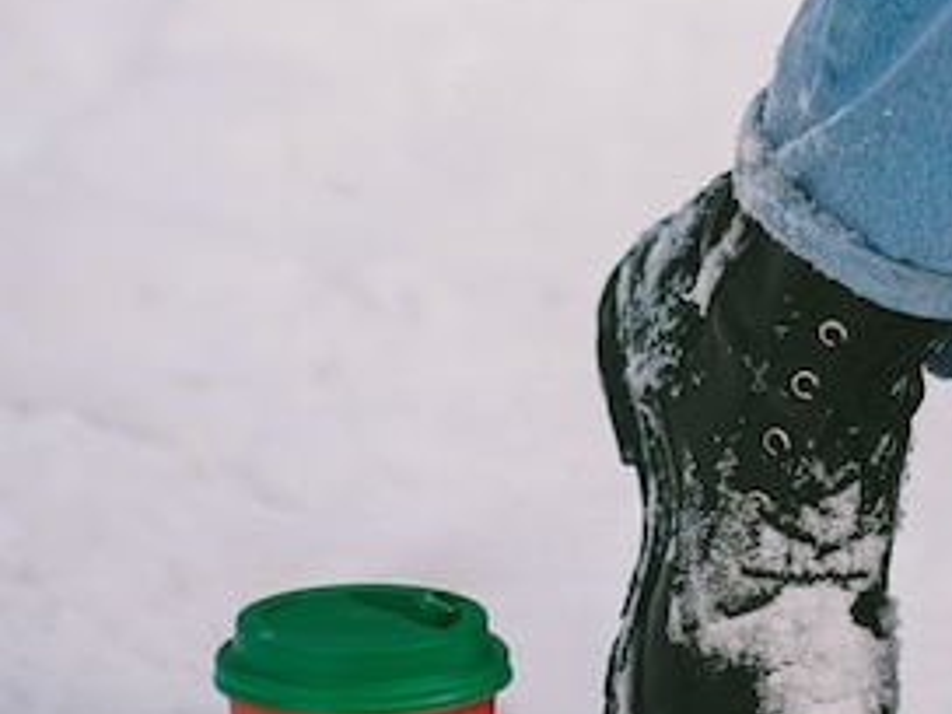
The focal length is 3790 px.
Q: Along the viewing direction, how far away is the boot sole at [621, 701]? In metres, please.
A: 1.296
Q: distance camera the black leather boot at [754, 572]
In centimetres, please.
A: 127.6
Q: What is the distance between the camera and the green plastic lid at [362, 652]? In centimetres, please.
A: 114.5
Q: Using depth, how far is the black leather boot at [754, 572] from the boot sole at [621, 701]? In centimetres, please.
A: 6.8
